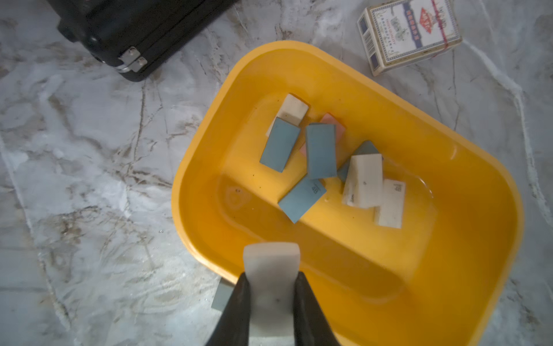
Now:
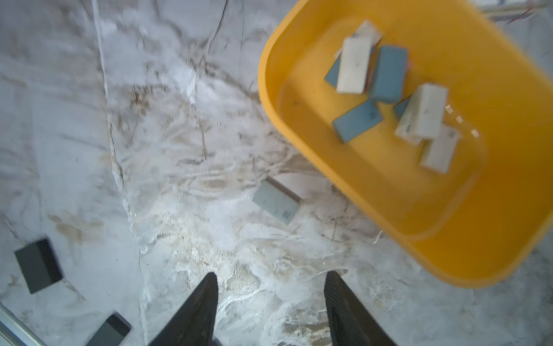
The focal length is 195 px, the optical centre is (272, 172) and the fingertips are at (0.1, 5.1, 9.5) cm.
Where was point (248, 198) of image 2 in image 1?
[209, 301]
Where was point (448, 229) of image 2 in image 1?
[414, 285]
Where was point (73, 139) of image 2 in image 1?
[5, 289]
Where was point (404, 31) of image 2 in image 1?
[329, 99]
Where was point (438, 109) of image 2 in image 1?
[375, 177]
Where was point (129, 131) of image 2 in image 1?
[65, 264]
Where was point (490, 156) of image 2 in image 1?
[439, 201]
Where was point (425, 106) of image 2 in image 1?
[362, 178]
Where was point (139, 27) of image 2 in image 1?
[53, 150]
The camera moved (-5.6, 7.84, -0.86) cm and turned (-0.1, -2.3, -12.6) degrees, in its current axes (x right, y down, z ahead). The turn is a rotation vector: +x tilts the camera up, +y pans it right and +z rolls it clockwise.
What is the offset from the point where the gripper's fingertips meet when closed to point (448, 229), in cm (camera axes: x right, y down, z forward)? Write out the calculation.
In image 1: (414, 285)
Lens distortion: small
Corrected for the turn = (414, 285) rotated by (0.1, 2.3, 12.6) degrees = (397, 318)
Parallax in y = 318 - 229 = 89 px
Pixels from centre = 318 - 172 = 146 px
Depth = (focal length * move down - pixels from centre * move ahead) / parallax = (195 * 7.84 - 146 * (-0.86)) / 89 = (1528.8 - (-125.56)) / 89 = 1654.36 / 89 = 18.6 cm
Right of the camera ≈ 16.9 cm
Down from the camera ≈ 5.2 cm
Offset = (right, down, depth) - fingertips = (16.9, 5.2, 18.6) - (0.1, 5.1, 9.5) = (16.8, 0.1, 9.1) cm
Is that point where the fingertips would close? no
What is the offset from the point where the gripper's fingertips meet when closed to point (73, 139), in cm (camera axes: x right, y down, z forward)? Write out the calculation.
In image 1: (5, 289)
Lens distortion: small, but non-square pixels can throw off triangulation
Depth by eye ≈ 20.5 cm
Right of the camera ≈ -21.1 cm
Down from the camera ≈ -3.2 cm
Offset = (right, down, depth) - fingertips = (-21.1, -3.2, 20.5) - (0.1, 5.1, 9.5) = (-21.2, -8.3, 11.0) cm
Is that point where the fingertips would close? no
